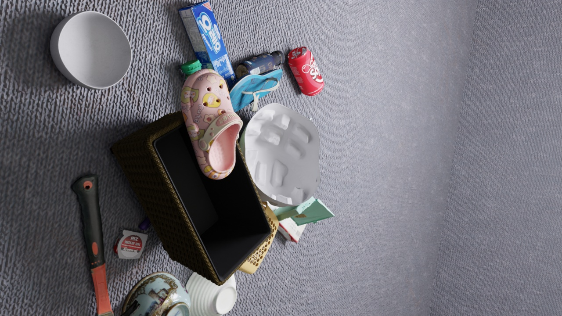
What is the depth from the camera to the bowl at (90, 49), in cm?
72.3
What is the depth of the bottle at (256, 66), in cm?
108.1
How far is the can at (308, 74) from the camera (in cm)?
122.2
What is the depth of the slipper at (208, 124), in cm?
69.8
